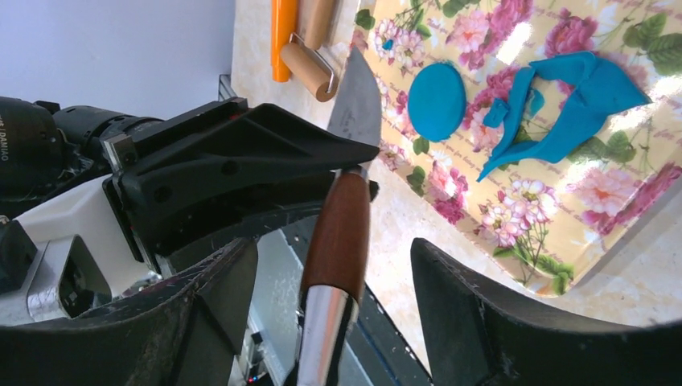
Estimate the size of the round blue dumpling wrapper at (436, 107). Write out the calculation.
True size ≈ 6.6 cm
Opposite edges: (436, 63), (436, 141)
Apparent size = 141 - 63 = 78 px
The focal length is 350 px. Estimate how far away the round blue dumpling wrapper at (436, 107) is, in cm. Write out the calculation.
Distance = focal length * true size / apparent size = 350 * 6.6 / 78 = 29.6 cm
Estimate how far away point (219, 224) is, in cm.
18.6
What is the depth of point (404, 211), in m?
0.378
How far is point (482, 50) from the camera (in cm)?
26.3
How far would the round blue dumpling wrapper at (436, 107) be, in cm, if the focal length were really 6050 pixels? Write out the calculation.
Distance = focal length * true size / apparent size = 6050 * 6.6 / 78 = 511.9 cm
